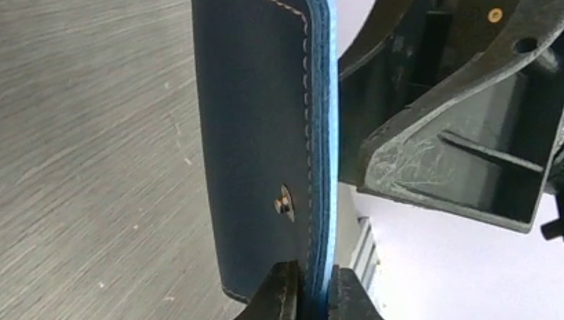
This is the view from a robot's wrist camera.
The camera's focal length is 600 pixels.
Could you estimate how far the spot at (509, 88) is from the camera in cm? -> 20.8 centimetres
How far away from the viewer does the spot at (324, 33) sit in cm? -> 11.3 centimetres
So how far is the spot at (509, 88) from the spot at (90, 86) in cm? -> 21.6 centimetres
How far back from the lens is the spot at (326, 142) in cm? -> 11.6 centimetres
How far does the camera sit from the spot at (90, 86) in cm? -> 32.5 centimetres
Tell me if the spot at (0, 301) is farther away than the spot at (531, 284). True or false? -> false
